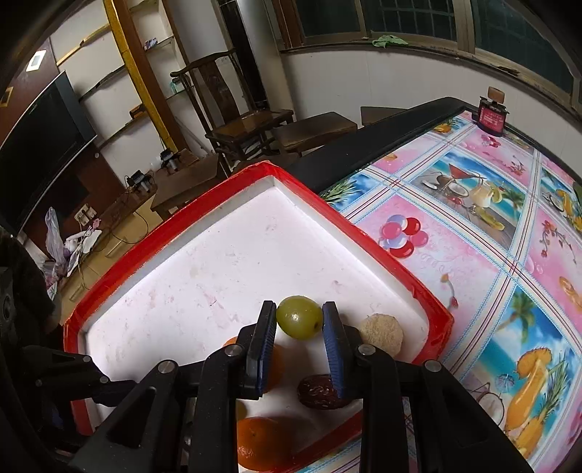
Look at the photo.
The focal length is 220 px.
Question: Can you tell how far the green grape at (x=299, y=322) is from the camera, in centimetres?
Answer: Its depth is about 11.2 cm.

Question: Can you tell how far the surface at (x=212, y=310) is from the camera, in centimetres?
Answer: Its depth is about 15.4 cm.

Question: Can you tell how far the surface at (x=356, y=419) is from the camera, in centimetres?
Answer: Its depth is about 9.1 cm.

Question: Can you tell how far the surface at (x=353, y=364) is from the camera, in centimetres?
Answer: Its depth is about 7.4 cm.

